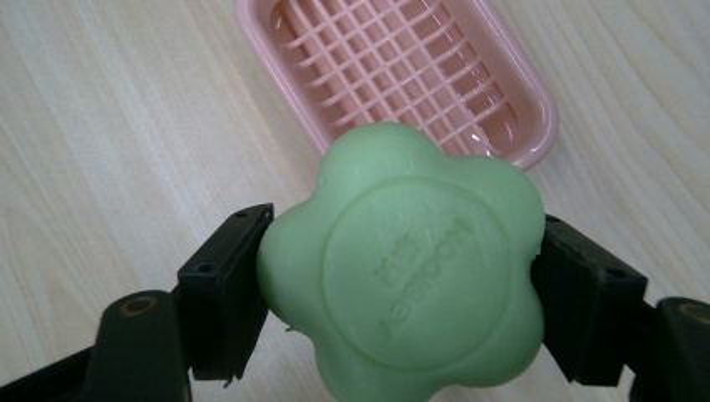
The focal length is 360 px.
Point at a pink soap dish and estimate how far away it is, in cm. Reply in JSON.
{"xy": [417, 62], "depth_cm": 15.2}
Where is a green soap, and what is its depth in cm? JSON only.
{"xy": [396, 258], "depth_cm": 6.8}
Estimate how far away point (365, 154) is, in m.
0.072
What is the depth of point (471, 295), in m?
0.069
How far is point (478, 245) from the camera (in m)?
0.069
